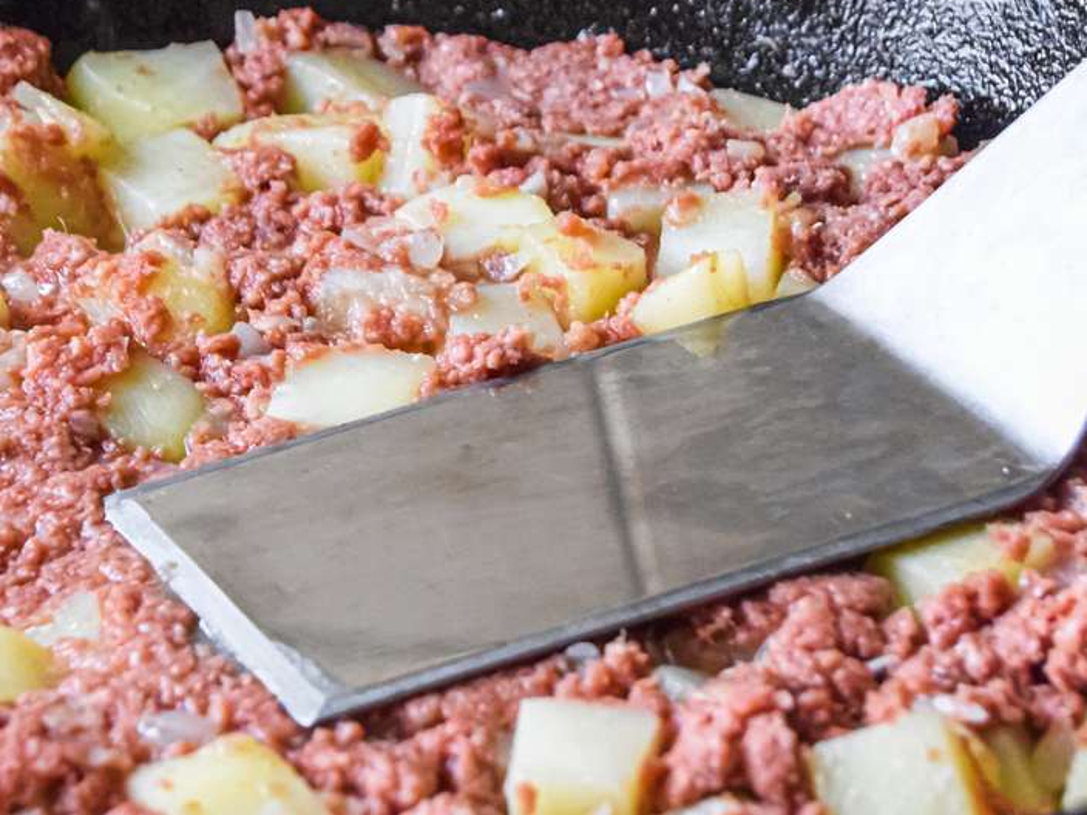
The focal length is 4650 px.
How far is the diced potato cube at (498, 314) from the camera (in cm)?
83.0
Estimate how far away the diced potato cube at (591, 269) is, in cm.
83.8
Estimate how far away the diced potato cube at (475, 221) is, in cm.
85.0
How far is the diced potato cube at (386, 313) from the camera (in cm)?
83.3
